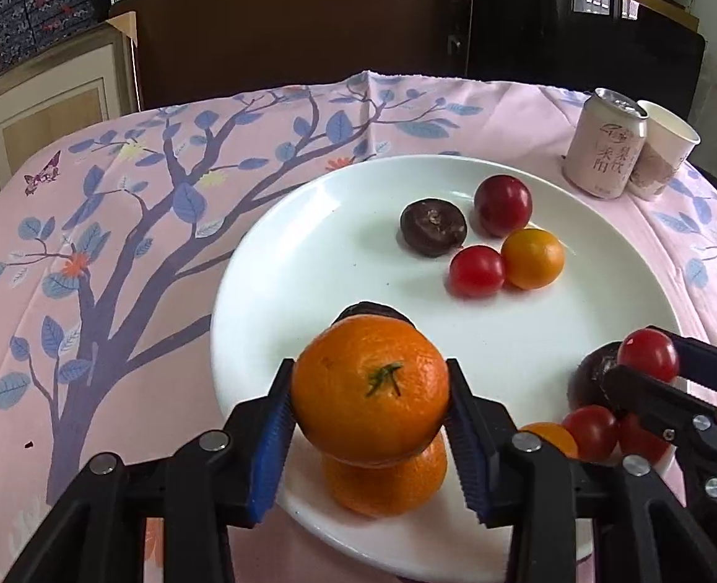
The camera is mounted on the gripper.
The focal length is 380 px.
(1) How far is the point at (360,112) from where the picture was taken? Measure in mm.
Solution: 346 millimeters.
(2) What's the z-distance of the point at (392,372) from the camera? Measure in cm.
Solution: 9.7 centimeters.
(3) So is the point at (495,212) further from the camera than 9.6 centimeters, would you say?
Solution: Yes.
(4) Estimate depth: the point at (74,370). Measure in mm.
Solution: 179 millimeters.
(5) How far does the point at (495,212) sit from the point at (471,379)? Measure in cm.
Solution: 10.7 centimeters.
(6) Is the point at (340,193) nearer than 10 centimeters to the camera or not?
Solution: No.
